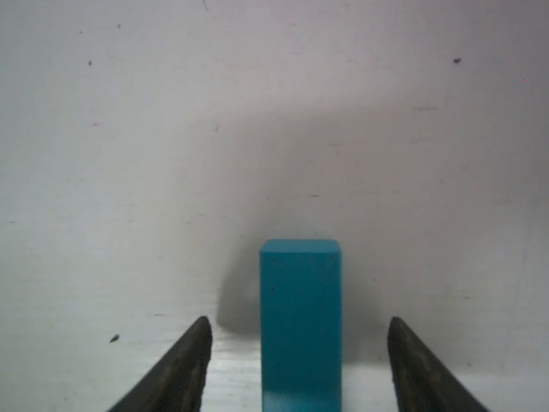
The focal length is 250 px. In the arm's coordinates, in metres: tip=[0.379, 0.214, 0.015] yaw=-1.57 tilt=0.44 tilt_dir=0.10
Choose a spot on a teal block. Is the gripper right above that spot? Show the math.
Teal block: pixel (301, 314)
Going straight down, the gripper lands at: (295, 331)
Error right in the image ~ 0.002 m
Error up in the image ~ 0.011 m
Image right, in the arm's axes = (cos(yaw), sin(yaw)) = (cos(-1.57), sin(-1.57)) = (0.001, -1.000)
Image up, in the arm's axes = (-sin(yaw), cos(yaw)) = (1.000, 0.001)
Move = error right * image right + error up * image up = 0.002 * (0.001, -1.000) + 0.011 * (1.000, 0.001) = (0.011, -0.002) m
New position = tip + move = (0.379, 0.214) + (0.011, -0.002) = (0.390, 0.212) m
Distance to move = sqrt(0.011**2 + (-0.002)**2) = 0.011 m
Lined up (within 0.02 m)? 0.011 < 0.02, so yes
